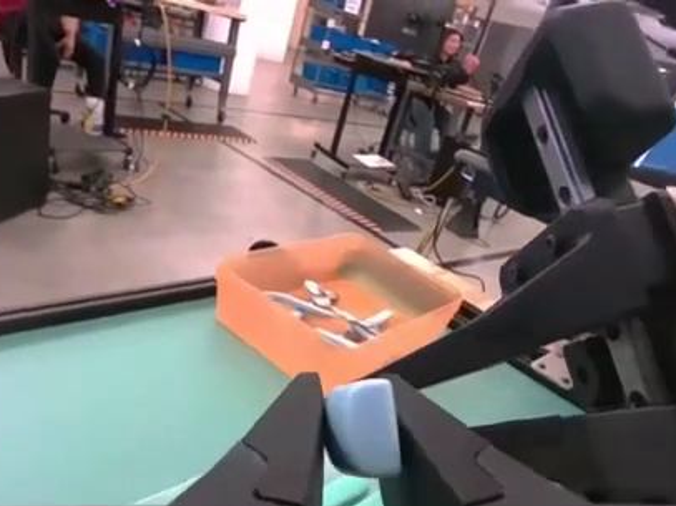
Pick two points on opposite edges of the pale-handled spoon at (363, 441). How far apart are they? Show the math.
True size ≈ 1.5 cm
Edges: (358, 382), (366, 476)
Size in pixels = √((366 - 358)² + (476 - 382)²) = 94 px
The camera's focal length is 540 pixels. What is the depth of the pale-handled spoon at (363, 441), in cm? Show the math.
Depth = focal length × true size / size in pixels = 540 × 1.5 / 94 = 8.6 cm
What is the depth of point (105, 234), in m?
2.592
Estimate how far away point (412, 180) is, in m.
4.564
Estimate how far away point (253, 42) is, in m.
5.282
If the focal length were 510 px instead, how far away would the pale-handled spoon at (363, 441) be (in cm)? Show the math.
Depth = focal length × true size / size in pixels = 510 × 1.5 / 94 = 8.1 cm
